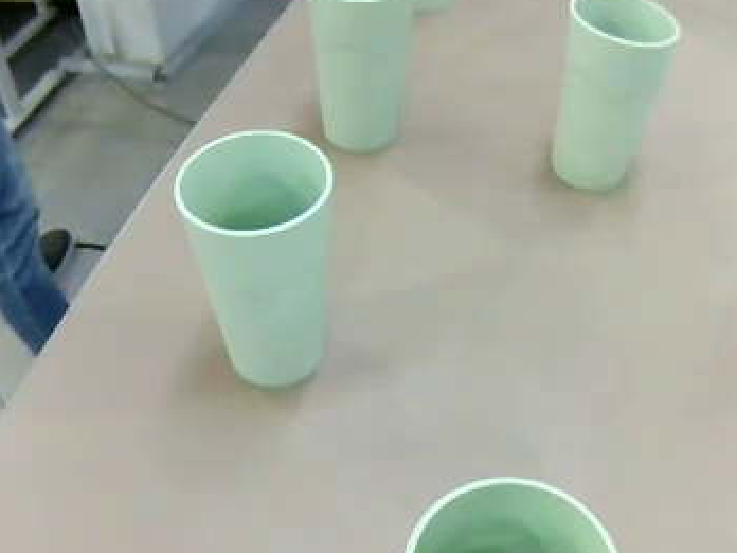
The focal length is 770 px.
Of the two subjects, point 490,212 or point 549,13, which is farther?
point 549,13

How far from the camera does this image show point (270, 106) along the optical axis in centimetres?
73.6

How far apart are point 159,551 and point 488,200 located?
1.279 ft

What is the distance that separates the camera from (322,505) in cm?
46.6

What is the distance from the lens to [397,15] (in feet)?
1.919

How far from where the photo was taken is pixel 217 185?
0.460 m

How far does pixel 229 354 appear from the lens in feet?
1.713

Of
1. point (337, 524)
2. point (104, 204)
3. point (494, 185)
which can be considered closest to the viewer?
point (337, 524)

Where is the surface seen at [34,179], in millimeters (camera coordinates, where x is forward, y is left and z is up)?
(2060, 949, 298)

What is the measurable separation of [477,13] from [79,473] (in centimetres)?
67.0

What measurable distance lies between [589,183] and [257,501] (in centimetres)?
39.8

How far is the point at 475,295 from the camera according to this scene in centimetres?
58.1

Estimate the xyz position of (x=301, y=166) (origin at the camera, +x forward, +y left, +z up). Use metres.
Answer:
(0.453, 0.039, 0.066)

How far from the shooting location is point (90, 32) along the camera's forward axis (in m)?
2.291

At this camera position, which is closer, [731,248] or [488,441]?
[488,441]

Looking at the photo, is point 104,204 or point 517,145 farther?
point 104,204

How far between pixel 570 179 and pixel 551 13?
0.314 m

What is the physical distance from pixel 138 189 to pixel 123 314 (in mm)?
1534

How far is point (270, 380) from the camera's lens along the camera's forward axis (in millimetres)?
515

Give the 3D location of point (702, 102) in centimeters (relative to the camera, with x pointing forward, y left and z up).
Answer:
(76.9, -35.9, 19.5)

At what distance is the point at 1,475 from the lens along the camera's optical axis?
47.1cm

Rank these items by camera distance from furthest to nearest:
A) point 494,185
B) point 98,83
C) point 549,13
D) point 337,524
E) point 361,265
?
point 98,83 → point 549,13 → point 494,185 → point 361,265 → point 337,524

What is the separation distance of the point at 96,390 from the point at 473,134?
0.409m
